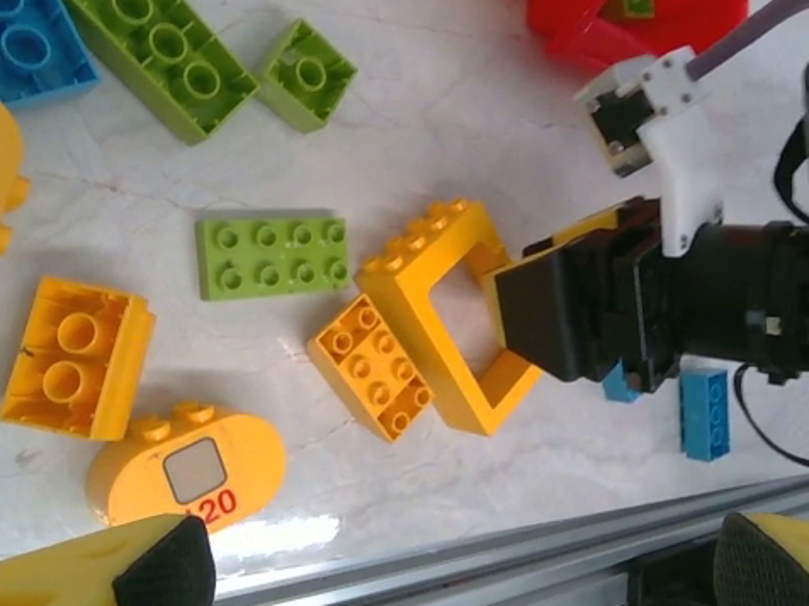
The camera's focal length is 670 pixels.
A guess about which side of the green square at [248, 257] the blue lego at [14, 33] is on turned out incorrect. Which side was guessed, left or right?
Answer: Right
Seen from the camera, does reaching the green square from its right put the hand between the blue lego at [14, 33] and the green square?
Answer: No
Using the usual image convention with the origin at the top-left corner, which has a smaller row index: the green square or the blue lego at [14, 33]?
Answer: The blue lego
